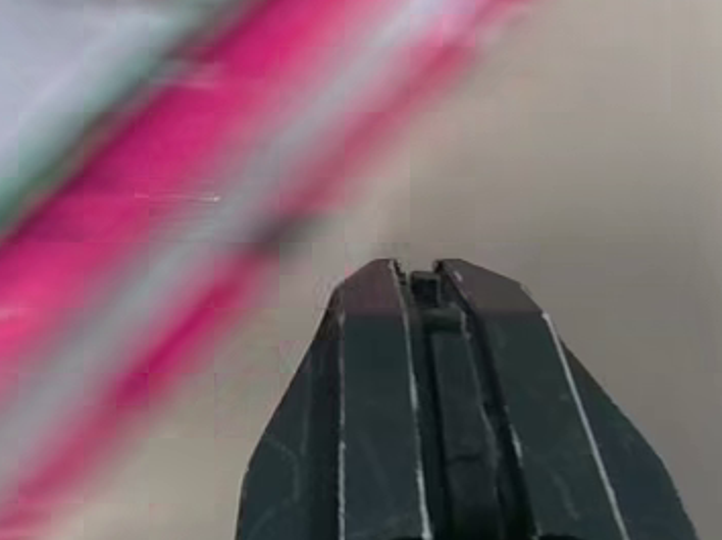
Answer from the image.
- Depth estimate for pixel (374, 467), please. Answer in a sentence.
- The estimated depth of pixel (374, 467) from the camera is 6.1 cm.
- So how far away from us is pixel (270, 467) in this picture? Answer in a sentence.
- From where the picture was taken, pixel (270, 467) is about 6.4 cm away.
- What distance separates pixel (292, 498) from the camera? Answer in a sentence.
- Pixel (292, 498) is at a depth of 6.2 cm.
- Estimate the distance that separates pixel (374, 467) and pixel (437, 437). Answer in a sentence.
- Measured point to point, pixel (374, 467) and pixel (437, 437) are 0.7 cm apart.
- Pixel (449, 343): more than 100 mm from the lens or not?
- No
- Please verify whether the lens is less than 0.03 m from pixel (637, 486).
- No
